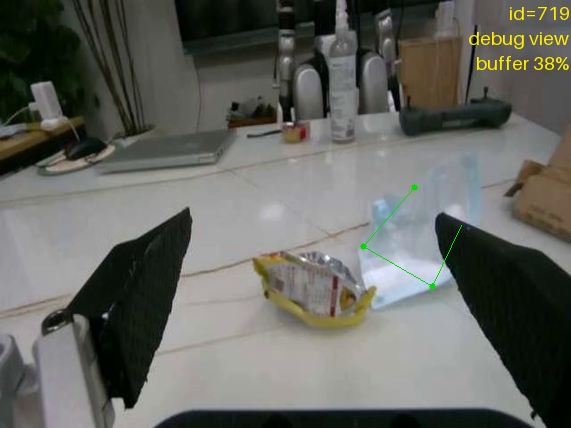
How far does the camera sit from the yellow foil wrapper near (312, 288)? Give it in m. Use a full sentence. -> The estimated depth of the yellow foil wrapper near (312, 288) from the camera is 0.26 m.
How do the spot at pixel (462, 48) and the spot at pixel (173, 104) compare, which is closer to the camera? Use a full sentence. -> Comparing how far the spot at pixel (462, 48) and the spot at pixel (173, 104) are from the camera, the nearer is the spot at pixel (462, 48).
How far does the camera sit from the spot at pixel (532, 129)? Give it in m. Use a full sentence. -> The spot at pixel (532, 129) lies at roughly 0.56 m from the camera.
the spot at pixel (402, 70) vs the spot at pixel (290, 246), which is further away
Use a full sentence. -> Seen from the camera, of the spot at pixel (402, 70) and the spot at pixel (290, 246) the further one is the spot at pixel (402, 70).
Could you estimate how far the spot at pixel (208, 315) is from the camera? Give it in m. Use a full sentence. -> In this image, the depth of the spot at pixel (208, 315) is roughly 0.29 m.
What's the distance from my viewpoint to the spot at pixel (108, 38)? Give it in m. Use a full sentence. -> Along the camera's viewing axis, the spot at pixel (108, 38) is 2.23 m out.
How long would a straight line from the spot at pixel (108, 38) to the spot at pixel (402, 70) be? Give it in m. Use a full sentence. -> As the crow flies, the spot at pixel (108, 38) to the spot at pixel (402, 70) is 2.20 m.
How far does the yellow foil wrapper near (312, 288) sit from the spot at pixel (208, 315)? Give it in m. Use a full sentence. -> The distance of the spot at pixel (208, 315) from the yellow foil wrapper near (312, 288) is about 0.11 m.
